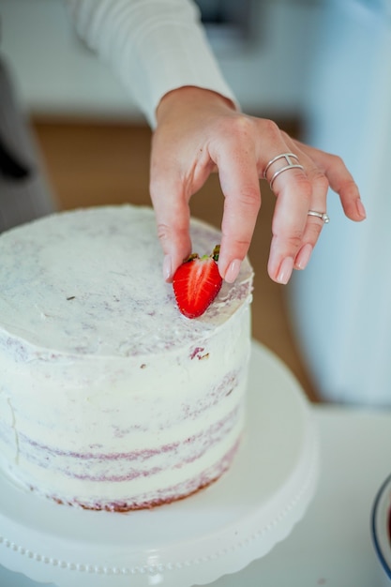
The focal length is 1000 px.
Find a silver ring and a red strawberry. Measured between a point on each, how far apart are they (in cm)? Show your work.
Silver ring: at (283, 169), depth ≈ 50.0 cm
Red strawberry: at (197, 283), depth ≈ 50.2 cm
Gap across the image ≈ 7.1 cm
Depth gap = 50.2 - 50.0 = 0.2 cm
Total distance = √(gap across the image² + depth gap²) = √(7.1² + 0.2²) = 7.1 cm
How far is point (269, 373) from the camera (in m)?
0.63
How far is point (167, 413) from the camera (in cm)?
50.1
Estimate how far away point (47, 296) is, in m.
0.51
